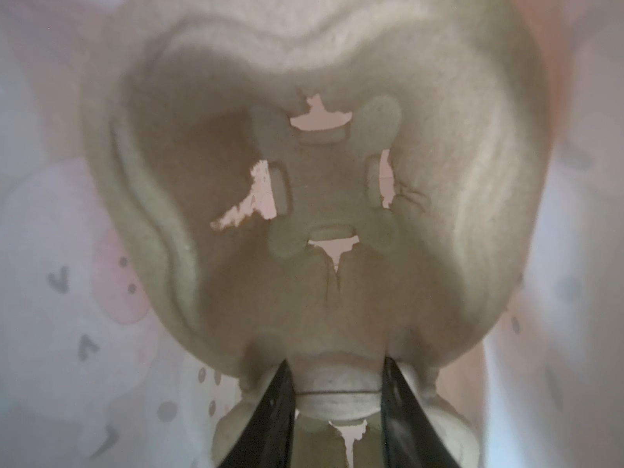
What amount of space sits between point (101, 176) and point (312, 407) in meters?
0.088

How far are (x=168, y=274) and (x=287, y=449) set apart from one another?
0.061 metres

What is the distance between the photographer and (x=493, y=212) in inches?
2.51

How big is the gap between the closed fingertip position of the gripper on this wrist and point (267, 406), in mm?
28

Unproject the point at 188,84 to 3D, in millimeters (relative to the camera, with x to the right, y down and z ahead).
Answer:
(-29, -34, 64)

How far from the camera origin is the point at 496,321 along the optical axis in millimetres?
74

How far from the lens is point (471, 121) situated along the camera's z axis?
59mm

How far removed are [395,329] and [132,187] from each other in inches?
3.40

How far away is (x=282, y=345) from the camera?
9.3 centimetres

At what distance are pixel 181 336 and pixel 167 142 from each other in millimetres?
56

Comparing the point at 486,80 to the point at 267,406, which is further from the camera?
the point at 267,406

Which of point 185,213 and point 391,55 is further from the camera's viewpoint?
point 185,213

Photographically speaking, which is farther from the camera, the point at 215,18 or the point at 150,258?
the point at 150,258

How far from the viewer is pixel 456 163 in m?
0.067

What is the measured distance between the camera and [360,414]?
8.8 centimetres

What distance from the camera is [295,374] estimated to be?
0.090 m

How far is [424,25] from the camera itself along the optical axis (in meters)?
0.050

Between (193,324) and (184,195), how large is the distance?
0.037 m

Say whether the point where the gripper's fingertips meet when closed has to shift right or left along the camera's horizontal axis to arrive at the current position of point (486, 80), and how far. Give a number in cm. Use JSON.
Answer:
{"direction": "right", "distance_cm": 3.0}

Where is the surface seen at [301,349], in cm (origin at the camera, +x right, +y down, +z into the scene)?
(-0.3, 3.6, 9.1)

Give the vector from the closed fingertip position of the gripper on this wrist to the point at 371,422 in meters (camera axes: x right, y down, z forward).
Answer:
(0.013, 0.016, -0.001)

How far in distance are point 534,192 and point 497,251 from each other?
1.6 cm

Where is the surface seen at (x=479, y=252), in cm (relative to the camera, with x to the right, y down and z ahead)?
(4.7, 0.5, 6.9)

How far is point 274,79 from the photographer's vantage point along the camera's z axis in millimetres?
62
